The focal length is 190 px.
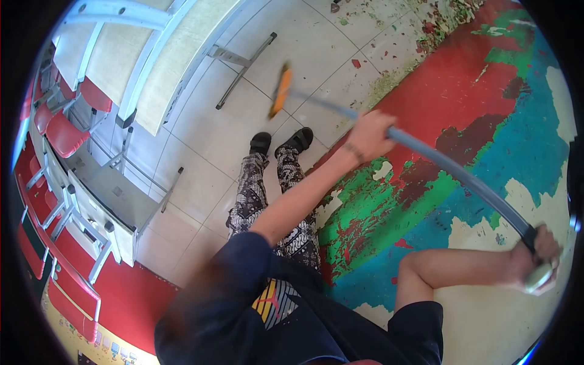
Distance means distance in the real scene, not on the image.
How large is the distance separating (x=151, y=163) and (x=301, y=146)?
1.22m

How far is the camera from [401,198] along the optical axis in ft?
1.80

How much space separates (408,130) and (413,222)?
43.0cm

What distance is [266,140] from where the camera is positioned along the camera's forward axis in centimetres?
110.7

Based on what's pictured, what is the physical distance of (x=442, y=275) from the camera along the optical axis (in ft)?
0.81

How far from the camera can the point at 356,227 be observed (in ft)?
2.08

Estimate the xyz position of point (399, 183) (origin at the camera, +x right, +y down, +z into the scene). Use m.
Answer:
(0.357, 0.004, 0.589)

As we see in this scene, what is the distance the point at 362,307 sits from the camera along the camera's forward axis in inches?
16.23

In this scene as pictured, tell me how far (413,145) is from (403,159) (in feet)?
1.36

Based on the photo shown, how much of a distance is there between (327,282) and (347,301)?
12.5cm

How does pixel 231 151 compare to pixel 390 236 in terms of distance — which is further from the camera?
pixel 231 151

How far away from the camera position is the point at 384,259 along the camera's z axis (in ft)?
1.54

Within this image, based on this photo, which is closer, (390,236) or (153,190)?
(390,236)

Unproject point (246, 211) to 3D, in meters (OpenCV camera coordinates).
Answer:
(-0.179, 0.099, 0.620)

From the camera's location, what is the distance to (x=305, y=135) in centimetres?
111.3

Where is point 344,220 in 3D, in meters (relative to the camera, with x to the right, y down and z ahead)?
(0.183, 0.149, 0.708)

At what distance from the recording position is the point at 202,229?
5.183 ft

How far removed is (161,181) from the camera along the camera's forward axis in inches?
48.86

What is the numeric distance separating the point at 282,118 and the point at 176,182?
97.0 centimetres

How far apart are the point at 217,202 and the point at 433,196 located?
4.696ft
